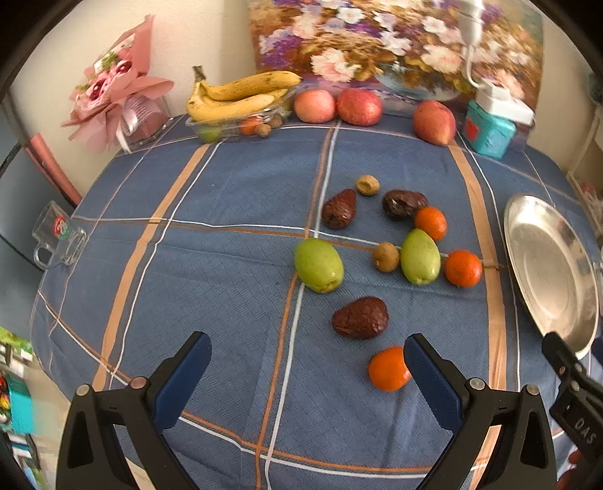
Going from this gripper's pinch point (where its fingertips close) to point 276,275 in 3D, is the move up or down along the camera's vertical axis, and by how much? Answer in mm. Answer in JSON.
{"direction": "up", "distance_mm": 24}

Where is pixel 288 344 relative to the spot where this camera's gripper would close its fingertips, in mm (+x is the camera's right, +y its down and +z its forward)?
(-13, 31, 52)

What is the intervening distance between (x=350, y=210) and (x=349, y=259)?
0.154 ft

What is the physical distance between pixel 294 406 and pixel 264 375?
35 millimetres

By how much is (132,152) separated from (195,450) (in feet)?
2.069

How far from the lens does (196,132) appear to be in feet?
1.071

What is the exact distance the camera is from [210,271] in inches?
8.77

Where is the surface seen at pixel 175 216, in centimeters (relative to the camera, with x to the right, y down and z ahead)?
(-17.1, -6.3, 26.7)

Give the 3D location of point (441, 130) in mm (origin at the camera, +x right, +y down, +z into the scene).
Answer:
(203, -200, 259)

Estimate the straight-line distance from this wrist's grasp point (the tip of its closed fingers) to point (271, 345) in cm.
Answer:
6.7

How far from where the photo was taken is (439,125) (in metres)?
0.255

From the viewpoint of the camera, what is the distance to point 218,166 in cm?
30.6

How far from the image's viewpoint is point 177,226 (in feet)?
0.848

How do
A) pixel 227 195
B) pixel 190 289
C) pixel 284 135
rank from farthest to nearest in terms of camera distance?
pixel 284 135
pixel 227 195
pixel 190 289

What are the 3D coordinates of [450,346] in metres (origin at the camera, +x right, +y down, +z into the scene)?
(0.127, 0.071, 0.164)

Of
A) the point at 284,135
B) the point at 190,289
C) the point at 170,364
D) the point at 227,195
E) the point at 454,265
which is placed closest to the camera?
the point at 170,364

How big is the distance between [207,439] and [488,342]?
0.881ft

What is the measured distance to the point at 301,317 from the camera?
0.192m

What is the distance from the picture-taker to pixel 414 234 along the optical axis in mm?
191

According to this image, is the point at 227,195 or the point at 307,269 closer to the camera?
the point at 307,269

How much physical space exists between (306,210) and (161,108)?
20.51 inches

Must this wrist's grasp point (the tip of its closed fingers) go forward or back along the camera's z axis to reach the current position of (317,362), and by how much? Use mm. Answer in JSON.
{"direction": "forward", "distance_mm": 42}

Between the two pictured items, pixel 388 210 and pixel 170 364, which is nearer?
pixel 170 364

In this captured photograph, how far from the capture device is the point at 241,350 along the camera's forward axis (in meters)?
0.183

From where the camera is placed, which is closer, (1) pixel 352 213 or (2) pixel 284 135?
(1) pixel 352 213

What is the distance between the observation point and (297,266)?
19.2cm

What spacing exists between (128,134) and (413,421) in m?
0.642
